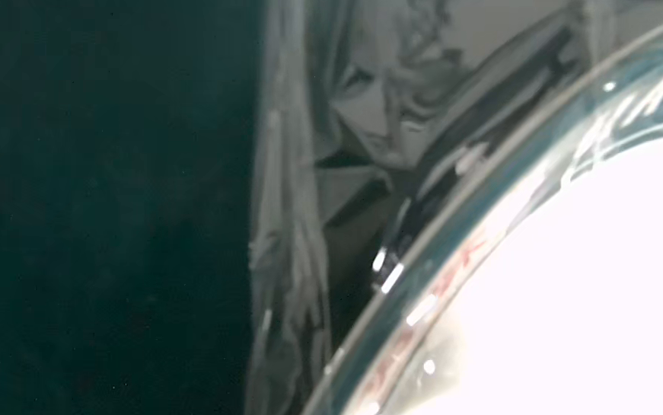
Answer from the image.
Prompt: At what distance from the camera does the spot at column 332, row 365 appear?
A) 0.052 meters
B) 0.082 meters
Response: B

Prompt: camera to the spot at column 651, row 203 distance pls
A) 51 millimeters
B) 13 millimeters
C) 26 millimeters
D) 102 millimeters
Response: D

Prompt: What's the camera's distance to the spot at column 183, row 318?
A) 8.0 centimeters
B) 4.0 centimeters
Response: A

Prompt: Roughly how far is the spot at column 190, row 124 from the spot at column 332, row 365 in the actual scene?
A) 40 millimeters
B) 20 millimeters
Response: A

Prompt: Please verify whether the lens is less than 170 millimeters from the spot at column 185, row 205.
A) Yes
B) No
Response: A

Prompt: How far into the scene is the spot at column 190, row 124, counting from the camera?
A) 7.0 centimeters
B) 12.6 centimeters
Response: A

